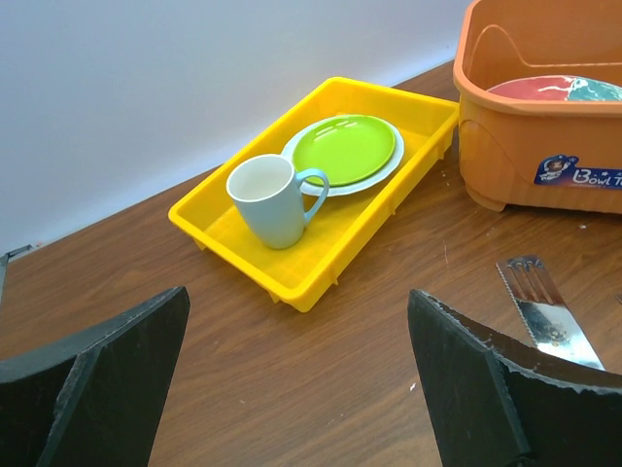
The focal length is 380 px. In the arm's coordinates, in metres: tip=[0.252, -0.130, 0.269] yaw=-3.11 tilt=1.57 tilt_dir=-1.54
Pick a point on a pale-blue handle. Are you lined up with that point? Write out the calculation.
Pale-blue handle: pixel (312, 172)
Spot straight below the gripper: (369, 450)
Offset right in the picture ≈ -0.029 m
Offset up in the picture ≈ 0.270 m
Picture right, in the arm's axes = (cos(yaw), sin(yaw)) = (cos(-3.11), sin(-3.11)) = (-1.000, -0.032)
Picture up, in the arm's axes = (-sin(yaw), cos(yaw)) = (0.032, -1.000)
Move = offset right × picture right + offset up × picture up = -0.029 × (-1.000, -0.032) + 0.270 × (0.032, -1.000) = (0.038, -0.269) m
New position = tip + move = (0.252, -0.130) + (0.038, -0.269) = (0.290, -0.399) m
Distance to move = √(0.038² + (-0.269)²) = 0.272 m
Lined up (within 0.02 m)? 0.272 ≥ 0.02, so no
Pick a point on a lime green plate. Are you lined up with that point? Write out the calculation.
Lime green plate: pixel (351, 146)
Spot straight below the gripper: (369, 450)
Offset right in the picture ≈ 0.016 m (measured parallel to the ground, though from here the point appears left of the landing spot)
Offset up in the picture ≈ 0.384 m
Picture right, in the arm's axes = (cos(yaw), sin(yaw)) = (cos(-3.11), sin(-3.11)) = (-1.000, -0.032)
Picture up, in the arm's axes = (-sin(yaw), cos(yaw)) = (0.032, -1.000)
Move = offset right × picture right + offset up × picture up = 0.016 × (-1.000, -0.032) + 0.384 × (0.032, -1.000) = (-0.004, -0.385) m
New position = tip + move = (0.252, -0.130) + (-0.004, -0.385) = (0.248, -0.515) m
Distance to move = √((-0.004)² + (-0.385)²) = 0.385 m
Lined up (within 0.02 m)? 0.385 ≥ 0.02, so no
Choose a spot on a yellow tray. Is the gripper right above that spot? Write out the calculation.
Yellow tray: pixel (337, 223)
Spot straight below the gripper: (369, 450)
Offset right in the picture ≈ -0.016 m
Offset up in the picture ≈ 0.273 m
Picture right, in the arm's axes = (cos(yaw), sin(yaw)) = (cos(-3.11), sin(-3.11)) = (-1.000, -0.032)
Picture up, in the arm's axes = (-sin(yaw), cos(yaw)) = (0.032, -1.000)
Move = offset right × picture right + offset up × picture up = -0.016 × (-1.000, -0.032) + 0.273 × (0.032, -1.000) = (0.025, -0.272) m
New position = tip + move = (0.252, -0.130) + (0.025, -0.272) = (0.277, -0.402) m
Distance to move = √(0.025² + (-0.272)²) = 0.273 m
Lined up (within 0.02 m)? 0.273 ≥ 0.02, so no
